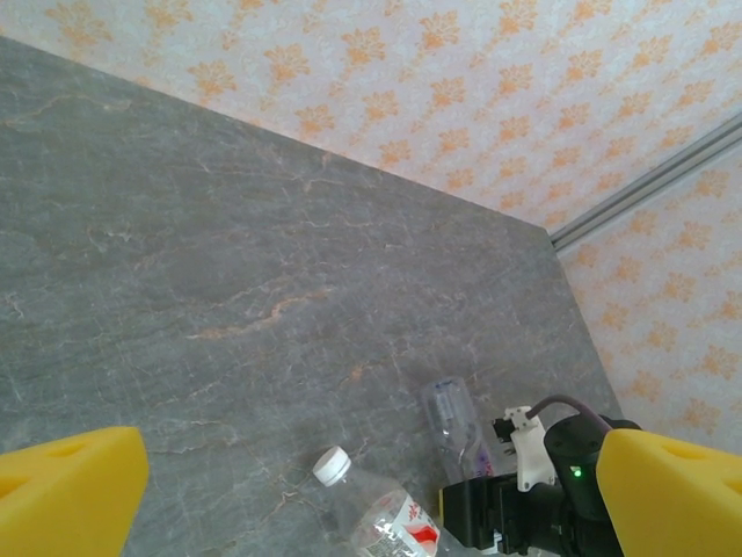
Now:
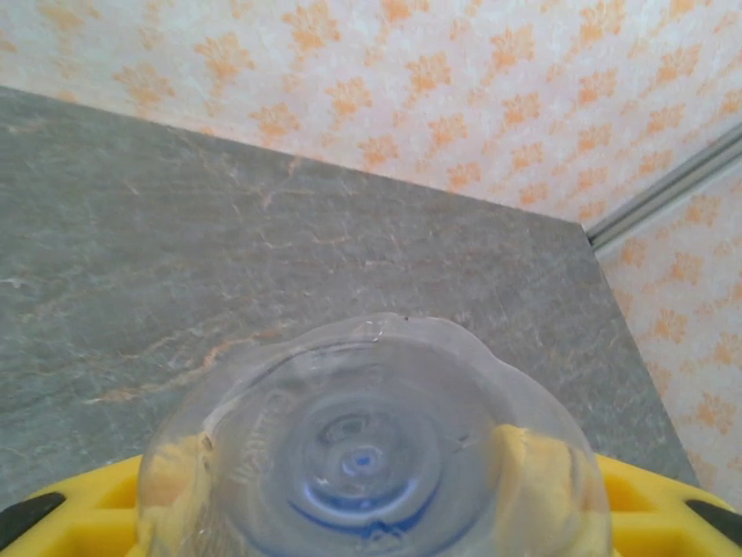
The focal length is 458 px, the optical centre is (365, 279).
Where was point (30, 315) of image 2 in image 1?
[139, 264]
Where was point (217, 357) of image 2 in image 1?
[281, 311]
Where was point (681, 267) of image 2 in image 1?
[625, 268]
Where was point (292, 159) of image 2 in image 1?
[324, 153]
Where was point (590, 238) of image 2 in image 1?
[553, 241]
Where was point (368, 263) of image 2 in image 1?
[387, 246]
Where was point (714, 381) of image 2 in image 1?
[647, 360]
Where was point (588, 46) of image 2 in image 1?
[571, 84]
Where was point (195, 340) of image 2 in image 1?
[264, 296]
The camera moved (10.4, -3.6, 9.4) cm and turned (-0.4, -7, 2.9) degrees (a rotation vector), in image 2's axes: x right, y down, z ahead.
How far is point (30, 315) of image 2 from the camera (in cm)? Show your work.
In image 1: (139, 264)
Lens distortion: small
Without the rotation = (139, 264) rotated by (0.4, 7, -2.9) degrees = (204, 271)
Shift in x = 204 - 30 = 174 px
Pixels from centre = 204 - 365 = -161 px
Depth = (focal length × move right - pixels from centre × move ahead) / shift = (458 × 10.4 - (-161) × 9.4) / 174 = (4763.2 - (-1513.4)) / 174 = 6276.6 / 174 = 36.1 cm
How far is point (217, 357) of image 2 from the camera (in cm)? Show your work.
In image 1: (281, 311)
Lens distortion: small
Without the rotation = (281, 311) rotated by (0.4, 7, -2.9) degrees = (339, 310)
Shift in x = 339 - 217 = 122 px
Pixels from centre = 339 - 365 = -26 px
Depth = (focal length × move right - pixels from centre × move ahead) / shift = (458 × 10.4 - (-26) × 9.4) / 122 = (4763.2 - (-244.4)) / 122 = 5007.6 / 122 = 41.0 cm
